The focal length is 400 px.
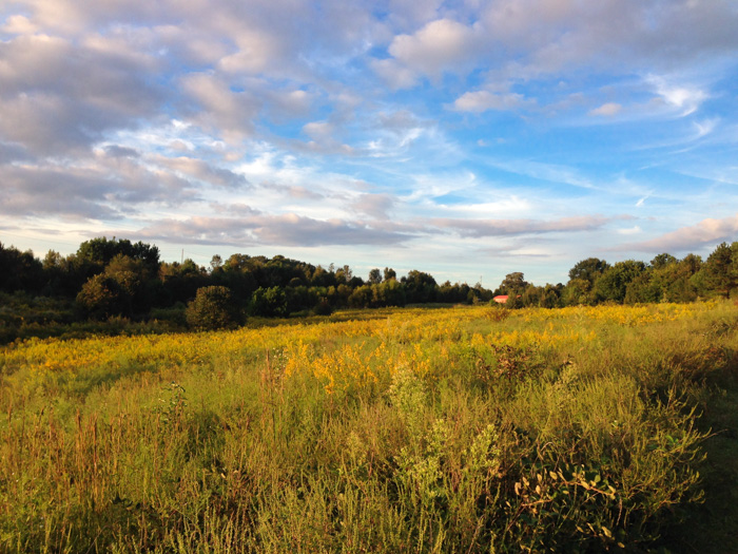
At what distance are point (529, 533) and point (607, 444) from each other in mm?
1417

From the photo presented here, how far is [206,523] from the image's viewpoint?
7.50ft

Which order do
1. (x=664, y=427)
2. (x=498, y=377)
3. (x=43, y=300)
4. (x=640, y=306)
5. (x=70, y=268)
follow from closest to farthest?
(x=664, y=427) < (x=498, y=377) < (x=640, y=306) < (x=43, y=300) < (x=70, y=268)

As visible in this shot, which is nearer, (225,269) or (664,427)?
(664,427)

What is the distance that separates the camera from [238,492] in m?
2.80

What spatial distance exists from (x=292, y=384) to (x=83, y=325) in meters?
20.1

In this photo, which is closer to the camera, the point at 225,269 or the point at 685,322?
the point at 685,322

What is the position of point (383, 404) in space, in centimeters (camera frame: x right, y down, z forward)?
(15, 136, 422)

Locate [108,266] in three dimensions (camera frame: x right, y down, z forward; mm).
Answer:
(-23859, -964, 36156)

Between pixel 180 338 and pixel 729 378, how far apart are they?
17.2 metres

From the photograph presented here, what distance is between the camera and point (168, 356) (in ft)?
38.7

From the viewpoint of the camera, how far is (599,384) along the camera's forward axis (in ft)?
16.4

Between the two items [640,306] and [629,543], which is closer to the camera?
[629,543]

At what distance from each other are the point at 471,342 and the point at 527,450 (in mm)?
5342

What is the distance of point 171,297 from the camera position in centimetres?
3591

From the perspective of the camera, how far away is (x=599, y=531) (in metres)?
2.68

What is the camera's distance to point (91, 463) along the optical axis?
311cm

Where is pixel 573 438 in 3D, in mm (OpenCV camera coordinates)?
(1835, 1451, 3557)

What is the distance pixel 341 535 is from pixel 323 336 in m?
12.3

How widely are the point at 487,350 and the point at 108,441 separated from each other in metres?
5.43

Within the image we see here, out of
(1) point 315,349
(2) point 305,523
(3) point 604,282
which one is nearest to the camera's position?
(2) point 305,523

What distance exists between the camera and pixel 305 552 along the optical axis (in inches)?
80.5

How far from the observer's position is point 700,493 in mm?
3100
